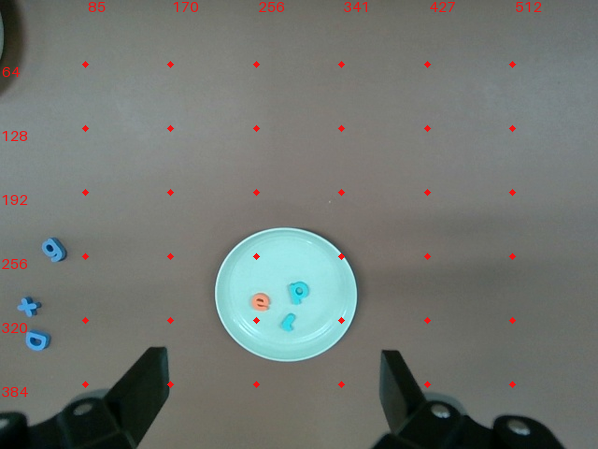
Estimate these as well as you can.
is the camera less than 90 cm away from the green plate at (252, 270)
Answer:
Yes.
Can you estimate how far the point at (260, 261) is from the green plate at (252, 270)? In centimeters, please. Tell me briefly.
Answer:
It's about 1.8 cm.
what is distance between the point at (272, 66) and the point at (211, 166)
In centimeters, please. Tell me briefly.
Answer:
approx 15.6 cm
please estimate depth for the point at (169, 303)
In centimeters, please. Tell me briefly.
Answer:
54.2 cm.
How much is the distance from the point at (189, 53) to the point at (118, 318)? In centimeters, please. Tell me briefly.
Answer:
About 39.8 cm apart.
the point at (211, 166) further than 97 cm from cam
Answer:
No.
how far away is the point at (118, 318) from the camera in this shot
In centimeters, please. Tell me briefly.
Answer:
Somewhere near 54.9 cm.
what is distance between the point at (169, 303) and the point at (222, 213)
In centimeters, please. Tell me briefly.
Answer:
I get 16.2 cm.
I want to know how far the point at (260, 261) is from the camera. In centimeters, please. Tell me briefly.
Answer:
Maybe 51.8 cm.
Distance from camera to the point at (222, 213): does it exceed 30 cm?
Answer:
Yes.
